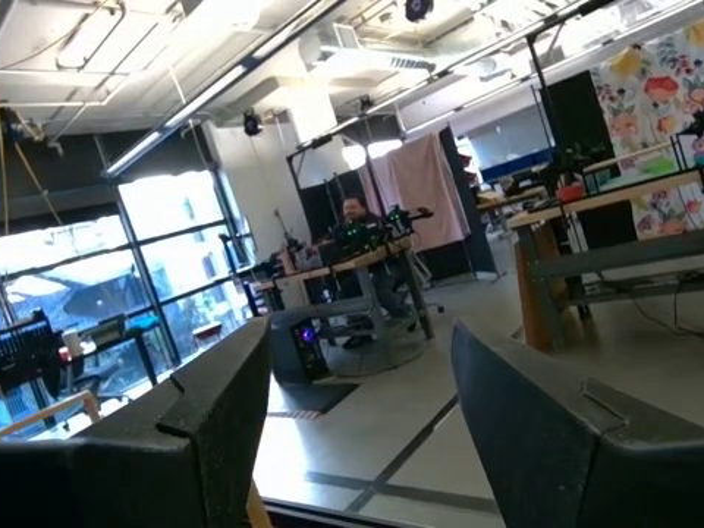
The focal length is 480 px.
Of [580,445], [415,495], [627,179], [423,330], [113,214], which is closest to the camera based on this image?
[580,445]

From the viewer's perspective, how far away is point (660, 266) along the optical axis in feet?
9.594

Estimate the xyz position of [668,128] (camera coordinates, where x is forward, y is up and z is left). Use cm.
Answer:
(257.4, 71.6, -166.6)

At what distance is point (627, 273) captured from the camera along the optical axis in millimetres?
3042

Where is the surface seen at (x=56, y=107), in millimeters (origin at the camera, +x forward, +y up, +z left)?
(3951, 1331, 2515)

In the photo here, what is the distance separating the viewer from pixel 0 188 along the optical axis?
4.138 m

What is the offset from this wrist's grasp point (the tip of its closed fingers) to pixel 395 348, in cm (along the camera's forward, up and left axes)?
(365.3, -63.8, -32.9)

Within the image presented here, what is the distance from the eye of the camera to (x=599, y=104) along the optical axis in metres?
2.761

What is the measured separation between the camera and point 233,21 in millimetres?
3596

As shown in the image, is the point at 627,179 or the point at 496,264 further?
the point at 496,264

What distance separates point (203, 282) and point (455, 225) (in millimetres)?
2688

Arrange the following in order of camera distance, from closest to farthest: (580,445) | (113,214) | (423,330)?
(580,445)
(423,330)
(113,214)

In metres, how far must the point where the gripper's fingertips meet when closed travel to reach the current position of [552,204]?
2.941

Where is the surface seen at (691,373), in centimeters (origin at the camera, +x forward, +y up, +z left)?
(219.5, -49.1, -152.4)

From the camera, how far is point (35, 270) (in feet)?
13.550

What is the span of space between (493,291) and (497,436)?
4538 mm

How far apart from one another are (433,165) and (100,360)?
358.3 centimetres

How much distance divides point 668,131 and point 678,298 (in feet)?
3.514

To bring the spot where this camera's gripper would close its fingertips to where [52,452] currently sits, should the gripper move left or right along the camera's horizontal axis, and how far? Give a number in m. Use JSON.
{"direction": "left", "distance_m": 0.028}

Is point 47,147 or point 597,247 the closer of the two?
point 597,247

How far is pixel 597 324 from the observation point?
10.018ft

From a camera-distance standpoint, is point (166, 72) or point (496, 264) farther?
point (496, 264)

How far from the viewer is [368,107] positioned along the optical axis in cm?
542.0

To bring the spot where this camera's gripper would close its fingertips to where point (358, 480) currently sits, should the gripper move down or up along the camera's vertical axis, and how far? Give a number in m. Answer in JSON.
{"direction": "down", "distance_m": 0.922}

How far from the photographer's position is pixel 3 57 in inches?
125.51

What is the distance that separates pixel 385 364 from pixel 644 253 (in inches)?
69.65

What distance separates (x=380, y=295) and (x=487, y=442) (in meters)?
3.735
